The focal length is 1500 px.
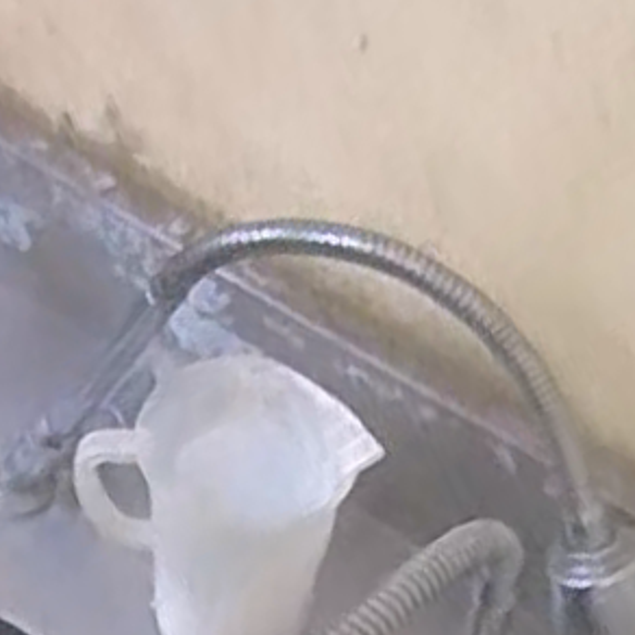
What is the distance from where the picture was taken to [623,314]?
59.1cm

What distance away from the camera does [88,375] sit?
29.57 inches

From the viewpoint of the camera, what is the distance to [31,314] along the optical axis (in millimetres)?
773

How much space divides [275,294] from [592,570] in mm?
197

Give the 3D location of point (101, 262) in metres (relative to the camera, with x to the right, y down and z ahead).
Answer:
(-0.111, -0.028, 0.763)

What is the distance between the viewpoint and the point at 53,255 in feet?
2.519

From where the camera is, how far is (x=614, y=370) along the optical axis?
0.603 m

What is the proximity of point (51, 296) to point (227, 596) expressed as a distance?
7.45 inches

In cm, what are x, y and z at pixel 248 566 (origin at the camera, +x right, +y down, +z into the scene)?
(-3.1, 11.4, 68.1)

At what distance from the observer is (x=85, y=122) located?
759 mm

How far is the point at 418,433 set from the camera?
2.234 feet

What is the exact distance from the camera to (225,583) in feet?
2.243

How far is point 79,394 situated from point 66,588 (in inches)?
3.90

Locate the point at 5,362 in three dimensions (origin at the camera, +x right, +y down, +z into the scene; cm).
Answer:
(-16.3, 2.3, 77.6)

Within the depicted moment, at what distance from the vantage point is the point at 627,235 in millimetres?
579
